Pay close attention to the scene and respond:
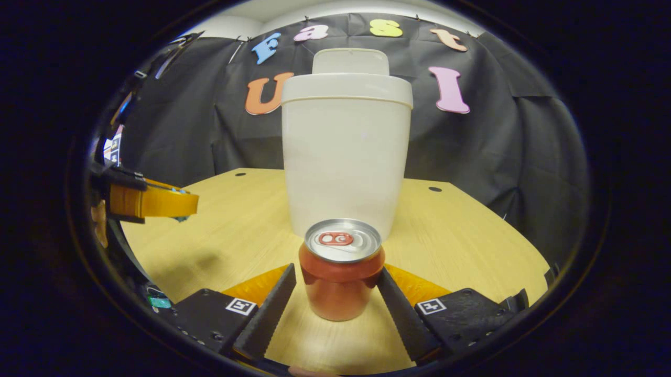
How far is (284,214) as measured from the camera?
0.37 m

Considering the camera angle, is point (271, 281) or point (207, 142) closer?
point (271, 281)

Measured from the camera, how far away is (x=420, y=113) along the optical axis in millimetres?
584

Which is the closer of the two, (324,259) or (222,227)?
(324,259)

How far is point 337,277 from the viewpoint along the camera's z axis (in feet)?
0.31

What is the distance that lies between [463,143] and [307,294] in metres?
0.82

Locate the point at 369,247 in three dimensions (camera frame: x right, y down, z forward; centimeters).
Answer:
(2.2, 4.1, 10.8)

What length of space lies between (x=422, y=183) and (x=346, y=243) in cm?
65.9

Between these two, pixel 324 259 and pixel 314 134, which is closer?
pixel 324 259

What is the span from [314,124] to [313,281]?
212mm

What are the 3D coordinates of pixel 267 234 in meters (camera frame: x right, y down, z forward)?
(-0.134, 0.087, 0.293)

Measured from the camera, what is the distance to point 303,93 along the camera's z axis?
195 millimetres

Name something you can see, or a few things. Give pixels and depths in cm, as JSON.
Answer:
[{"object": "red aluminium pop can", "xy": [342, 273], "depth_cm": 9.6}, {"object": "tall white plastic garbage bin", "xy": [346, 157], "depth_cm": 22.8}]

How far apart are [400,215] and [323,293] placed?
324mm

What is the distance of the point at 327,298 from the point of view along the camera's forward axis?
108 millimetres

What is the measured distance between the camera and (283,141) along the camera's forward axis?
0.24 metres

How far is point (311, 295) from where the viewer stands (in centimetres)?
11.8

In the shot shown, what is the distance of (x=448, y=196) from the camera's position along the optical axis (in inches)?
20.08
